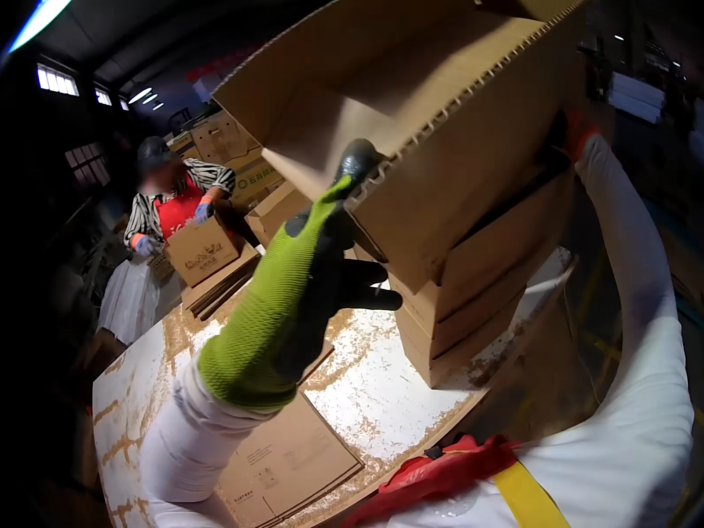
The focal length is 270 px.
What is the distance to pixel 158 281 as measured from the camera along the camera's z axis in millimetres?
3333

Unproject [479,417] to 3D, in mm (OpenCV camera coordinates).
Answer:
(700, 873, 1218)

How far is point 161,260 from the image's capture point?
3137mm

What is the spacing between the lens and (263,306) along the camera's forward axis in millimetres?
112

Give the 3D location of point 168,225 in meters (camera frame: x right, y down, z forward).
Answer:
(-0.937, -0.187, 1.129)

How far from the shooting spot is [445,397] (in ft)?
2.106

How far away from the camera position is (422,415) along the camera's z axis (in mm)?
627

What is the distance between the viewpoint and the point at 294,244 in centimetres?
11.7

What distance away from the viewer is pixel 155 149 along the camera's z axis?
906 millimetres

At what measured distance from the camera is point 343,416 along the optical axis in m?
0.686

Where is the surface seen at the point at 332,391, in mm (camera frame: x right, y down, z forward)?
(-62, 387, 752)

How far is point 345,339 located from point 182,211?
3.356ft

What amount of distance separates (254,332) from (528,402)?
1813 millimetres

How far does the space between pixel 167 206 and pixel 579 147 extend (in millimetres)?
1507

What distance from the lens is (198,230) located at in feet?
3.331
